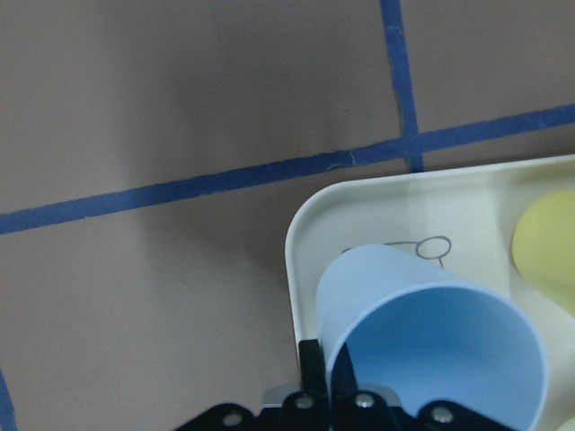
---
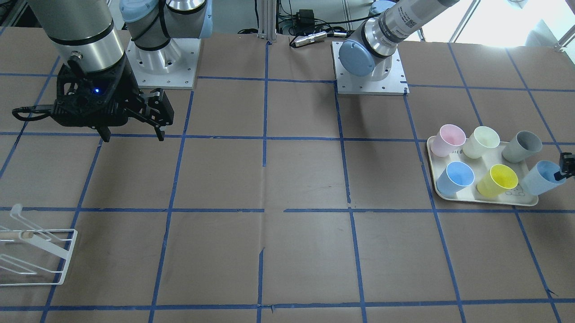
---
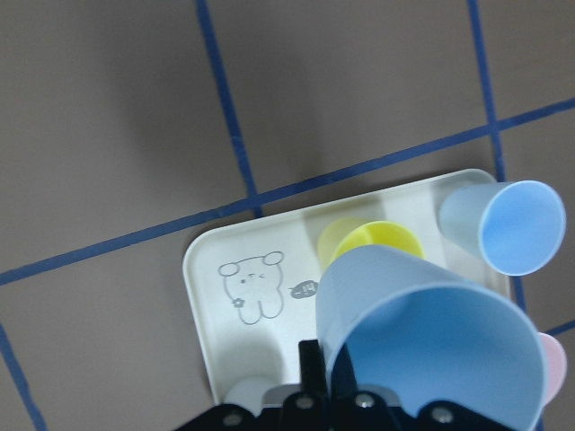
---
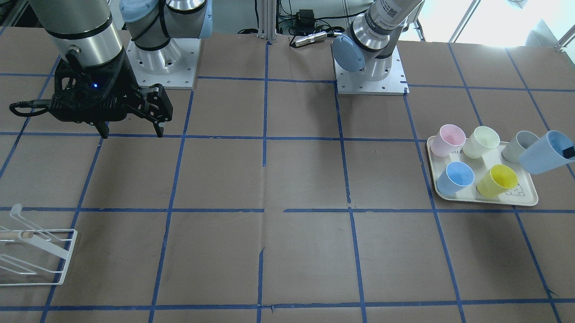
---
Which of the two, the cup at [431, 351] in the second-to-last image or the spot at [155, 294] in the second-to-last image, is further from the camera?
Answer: The spot at [155, 294] in the second-to-last image
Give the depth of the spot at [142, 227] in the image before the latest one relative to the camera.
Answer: About 35.5 cm
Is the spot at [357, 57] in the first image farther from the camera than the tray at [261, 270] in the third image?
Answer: No
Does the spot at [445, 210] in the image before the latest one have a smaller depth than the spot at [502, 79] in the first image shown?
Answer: No
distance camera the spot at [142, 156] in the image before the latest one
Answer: About 34.6 cm
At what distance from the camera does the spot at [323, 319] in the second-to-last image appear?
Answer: About 16.5 cm
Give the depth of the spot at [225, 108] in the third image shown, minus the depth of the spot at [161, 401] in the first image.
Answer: 13.2 cm
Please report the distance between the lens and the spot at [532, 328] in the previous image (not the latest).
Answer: About 14.0 cm
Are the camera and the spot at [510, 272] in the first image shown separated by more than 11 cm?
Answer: Yes
